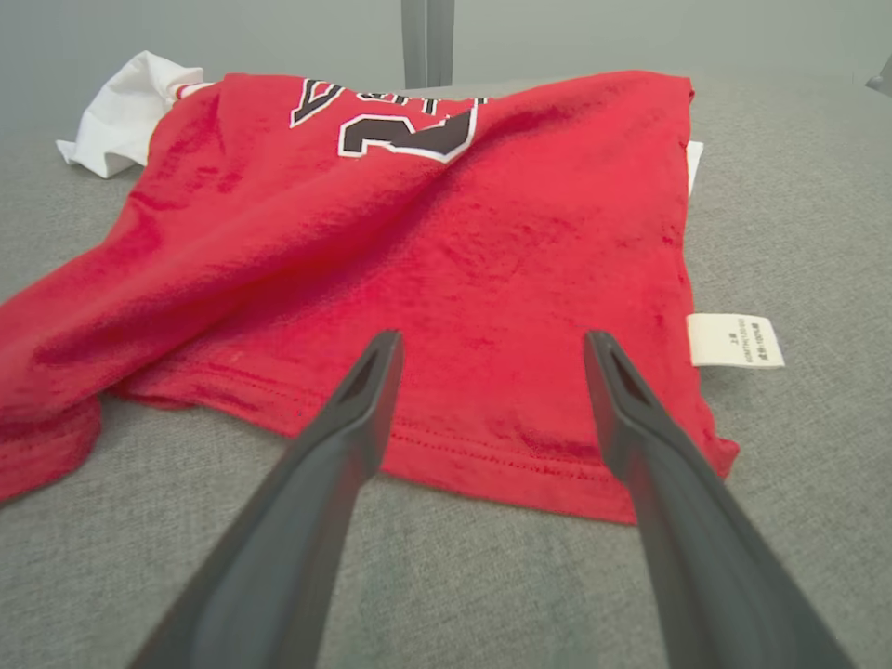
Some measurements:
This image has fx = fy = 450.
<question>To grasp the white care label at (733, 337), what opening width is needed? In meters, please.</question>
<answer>approximately 0.032 m</answer>
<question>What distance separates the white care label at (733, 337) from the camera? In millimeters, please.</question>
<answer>approximately 174 mm</answer>
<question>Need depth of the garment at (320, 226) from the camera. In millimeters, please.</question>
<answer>approximately 167 mm</answer>
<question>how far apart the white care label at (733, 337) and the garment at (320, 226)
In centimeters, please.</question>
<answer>approximately 16.3 cm</answer>
